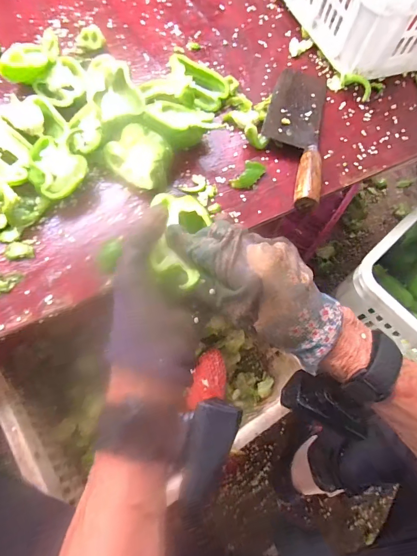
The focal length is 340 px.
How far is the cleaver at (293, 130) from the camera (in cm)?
47.7
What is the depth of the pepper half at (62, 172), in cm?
41.8
